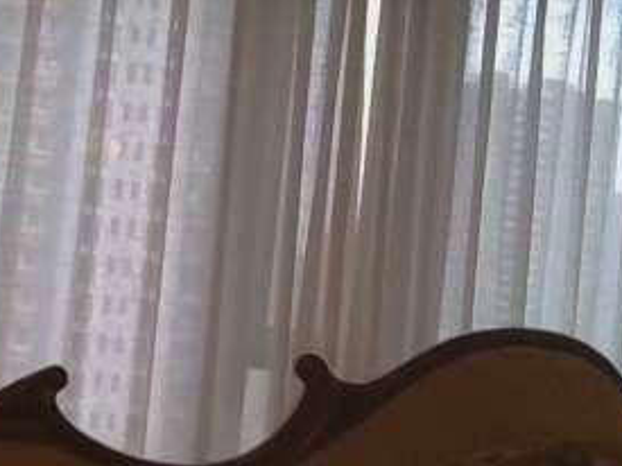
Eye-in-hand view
Q1. By what amount is the spot at (512, 30) deeper than the spot at (148, 365)? Answer in a sentence.
A1. The depth of the spot at (512, 30) exceeds that of the spot at (148, 365) by 1.3 ft.

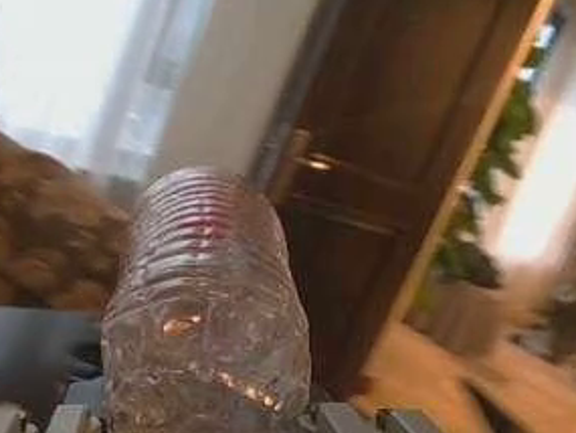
Q2. By what amount is the spot at (338, 375) deeper than the spot at (391, 21)? Answer in a sentence.
A2. The depth of the spot at (338, 375) exceeds that of the spot at (391, 21) by 1.7 ft.

